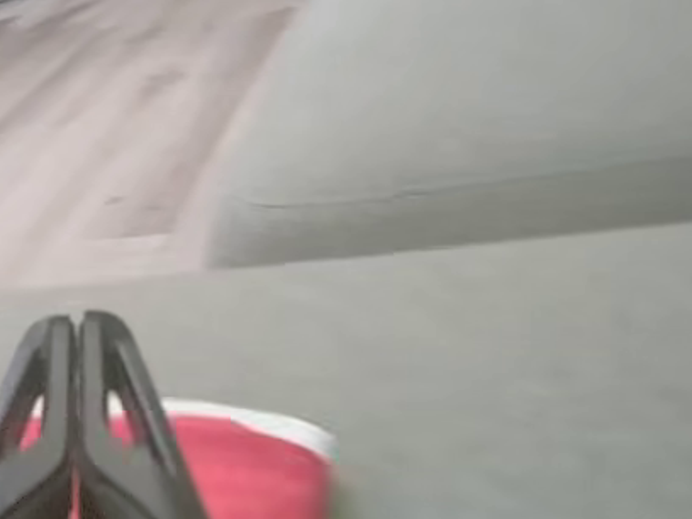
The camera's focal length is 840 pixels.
Camera-to-point at (499,458) range, in millimeters? Answer in a sentence.
The distance between the lens and the point at (499,458) is 253 millimetres.
What's the z-distance of the point at (99,231) from the camera, in millimeters? Answer in a sentence.
Looking through the camera, the point at (99,231) is about 1339 millimetres away.
Please verify whether the lens is less than 170 millimetres from the point at (445,496).
no
For this photo, is the point at (608,453) or the point at (491,277) closer to the camera? Answer in a sentence.
Between the point at (491,277) and the point at (608,453), the nearer to the camera turns out to be the point at (608,453).
what is distance between the point at (27,26) and the point at (445,496)
[millimeters] Answer in a sentence.
Taking depth into account, the point at (27,26) and the point at (445,496) are 3241 millimetres apart.
